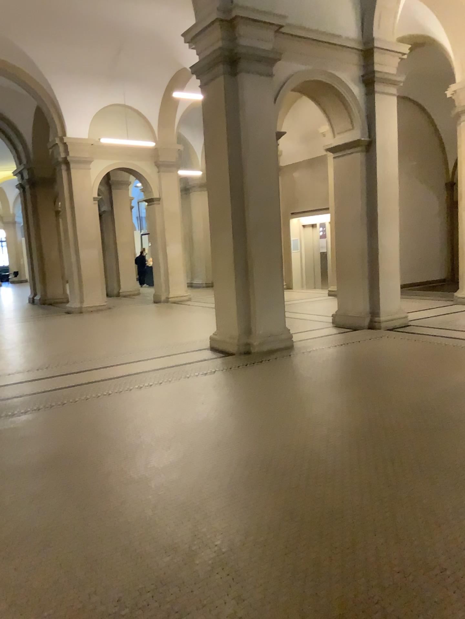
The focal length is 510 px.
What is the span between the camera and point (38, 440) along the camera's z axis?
4348 millimetres

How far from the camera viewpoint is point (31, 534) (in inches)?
113

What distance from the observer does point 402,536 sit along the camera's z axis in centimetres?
265

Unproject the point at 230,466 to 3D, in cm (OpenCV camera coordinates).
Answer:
(-1, 115, 359)

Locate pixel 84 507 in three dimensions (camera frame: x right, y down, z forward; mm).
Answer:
(-898, 1258, 3148)

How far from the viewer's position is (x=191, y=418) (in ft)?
15.2

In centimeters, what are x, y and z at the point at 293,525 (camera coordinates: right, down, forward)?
(34, 122, 282)

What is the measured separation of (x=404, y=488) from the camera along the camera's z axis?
3.15m

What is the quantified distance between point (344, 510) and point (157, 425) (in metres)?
2.03

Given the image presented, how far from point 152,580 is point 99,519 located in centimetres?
70

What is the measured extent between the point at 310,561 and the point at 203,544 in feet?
1.84

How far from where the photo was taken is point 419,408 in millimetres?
4430

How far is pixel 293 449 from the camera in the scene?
3.81 m

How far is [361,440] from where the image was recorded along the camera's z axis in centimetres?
390

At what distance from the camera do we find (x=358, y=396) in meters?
4.85

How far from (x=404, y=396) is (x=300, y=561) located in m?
2.59
